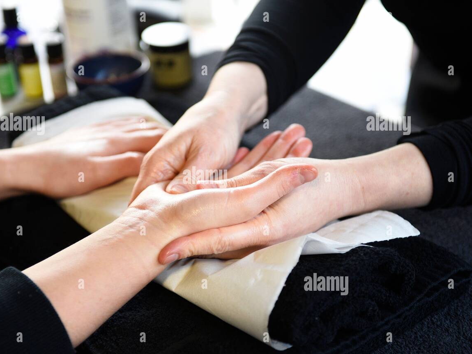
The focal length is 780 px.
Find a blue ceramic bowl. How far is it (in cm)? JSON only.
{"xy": [111, 71], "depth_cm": 102.2}
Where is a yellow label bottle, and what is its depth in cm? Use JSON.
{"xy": [29, 69], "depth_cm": 101.9}
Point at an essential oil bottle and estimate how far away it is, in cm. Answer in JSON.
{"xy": [56, 64], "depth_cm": 100.7}
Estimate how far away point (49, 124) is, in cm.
85.8
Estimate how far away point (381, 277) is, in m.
0.658
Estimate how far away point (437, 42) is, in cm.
85.1
